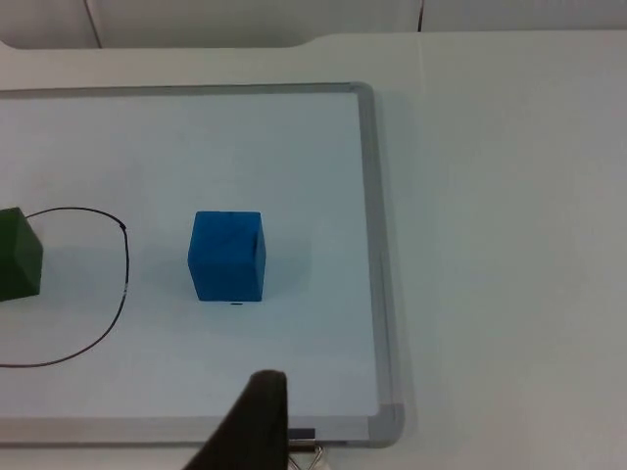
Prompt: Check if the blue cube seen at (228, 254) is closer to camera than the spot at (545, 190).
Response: yes

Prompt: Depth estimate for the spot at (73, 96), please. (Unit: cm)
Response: 63.2 cm

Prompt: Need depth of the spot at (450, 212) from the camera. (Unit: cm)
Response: 50.7 cm

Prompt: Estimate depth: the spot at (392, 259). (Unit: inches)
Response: 18.7 in

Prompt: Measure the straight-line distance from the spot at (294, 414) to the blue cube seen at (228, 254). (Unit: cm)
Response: 11.7 cm

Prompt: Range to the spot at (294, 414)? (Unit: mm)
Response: 389 mm

